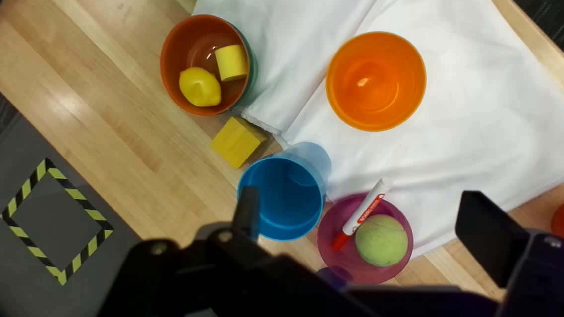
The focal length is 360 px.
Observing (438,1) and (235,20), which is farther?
(235,20)

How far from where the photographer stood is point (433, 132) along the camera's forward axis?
0.459 metres

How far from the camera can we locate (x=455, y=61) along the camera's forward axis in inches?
17.27

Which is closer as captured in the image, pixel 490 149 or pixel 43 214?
pixel 490 149

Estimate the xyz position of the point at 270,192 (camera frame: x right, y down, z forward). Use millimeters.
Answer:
(-13, 42, 438)

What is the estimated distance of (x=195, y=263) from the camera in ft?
0.358

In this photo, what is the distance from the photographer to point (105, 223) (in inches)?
71.89

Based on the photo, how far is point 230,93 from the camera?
483 millimetres

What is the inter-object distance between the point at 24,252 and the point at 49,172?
1.635ft

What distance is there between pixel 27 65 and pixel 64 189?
147.7cm

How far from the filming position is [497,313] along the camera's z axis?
74 millimetres

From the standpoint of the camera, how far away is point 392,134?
18.51 inches

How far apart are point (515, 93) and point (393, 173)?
6.77 inches

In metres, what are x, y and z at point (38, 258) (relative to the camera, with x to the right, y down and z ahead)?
(-1.283, 0.529, 1.961)

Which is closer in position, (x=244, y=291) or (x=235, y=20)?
(x=244, y=291)

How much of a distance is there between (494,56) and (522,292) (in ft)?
1.398

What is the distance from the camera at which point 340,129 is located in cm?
48.4

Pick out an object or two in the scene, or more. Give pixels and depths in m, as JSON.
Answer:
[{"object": "orange bowl", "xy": [177, 65], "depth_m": 0.481}, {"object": "orange cup", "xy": [375, 81], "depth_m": 0.354}, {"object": "light blue cup", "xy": [281, 197], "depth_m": 0.440}, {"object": "purple bowl", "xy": [358, 275], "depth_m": 0.479}, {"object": "yellow block", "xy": [239, 142], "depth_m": 0.469}, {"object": "white cloth", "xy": [482, 99], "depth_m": 0.439}]
